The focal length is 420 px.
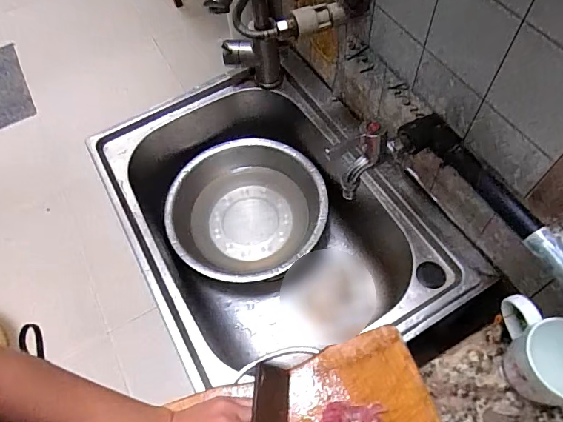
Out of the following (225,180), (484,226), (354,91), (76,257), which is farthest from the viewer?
(76,257)

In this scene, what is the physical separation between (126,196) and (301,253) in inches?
11.41

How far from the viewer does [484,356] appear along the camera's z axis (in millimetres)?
482

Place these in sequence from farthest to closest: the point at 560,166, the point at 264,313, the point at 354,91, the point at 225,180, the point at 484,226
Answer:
the point at 225,180 > the point at 264,313 > the point at 354,91 > the point at 484,226 > the point at 560,166

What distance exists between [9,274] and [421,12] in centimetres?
171.2

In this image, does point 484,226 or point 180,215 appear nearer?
point 484,226

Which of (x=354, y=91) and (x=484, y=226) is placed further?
(x=354, y=91)

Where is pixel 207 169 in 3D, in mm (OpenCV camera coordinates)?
(-140, -79, 798)

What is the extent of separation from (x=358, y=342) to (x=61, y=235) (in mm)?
1483

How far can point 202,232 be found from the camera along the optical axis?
2.496 ft

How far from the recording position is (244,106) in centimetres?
76.5

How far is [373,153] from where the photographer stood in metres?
0.46

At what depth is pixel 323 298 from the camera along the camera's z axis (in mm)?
719

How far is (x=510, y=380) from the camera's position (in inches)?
18.25

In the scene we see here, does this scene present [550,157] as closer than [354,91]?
Yes

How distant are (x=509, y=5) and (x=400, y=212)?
30.5cm

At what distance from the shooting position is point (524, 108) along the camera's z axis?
383 millimetres

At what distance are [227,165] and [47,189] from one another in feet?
3.87

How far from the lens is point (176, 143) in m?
0.74

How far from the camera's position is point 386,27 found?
0.50 metres

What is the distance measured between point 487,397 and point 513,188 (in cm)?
23.0

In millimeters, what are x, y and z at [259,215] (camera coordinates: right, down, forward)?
(-41, 9, 792)

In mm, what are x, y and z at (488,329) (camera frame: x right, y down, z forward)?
(242, 139, 493)
